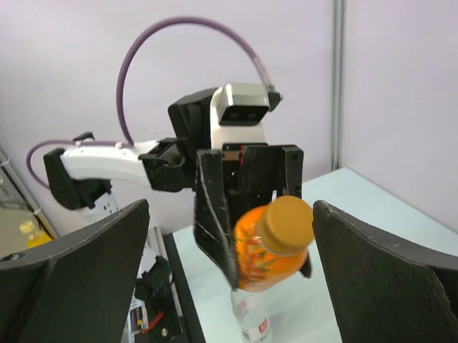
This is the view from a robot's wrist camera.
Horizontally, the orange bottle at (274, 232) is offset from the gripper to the right.
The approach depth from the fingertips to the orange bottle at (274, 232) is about 0.3 inches.
